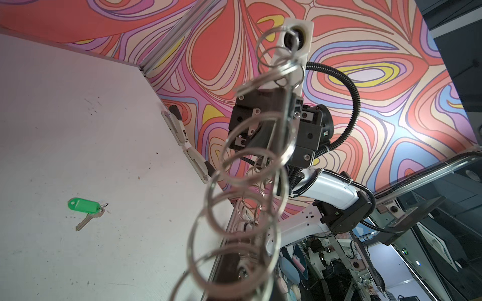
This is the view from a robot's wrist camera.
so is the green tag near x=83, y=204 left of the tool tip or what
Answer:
yes
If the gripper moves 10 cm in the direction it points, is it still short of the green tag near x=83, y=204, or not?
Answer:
yes
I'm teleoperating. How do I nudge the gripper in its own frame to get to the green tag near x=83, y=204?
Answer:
left: 30.1 cm; down: 14.5 cm; forward: 17.7 cm
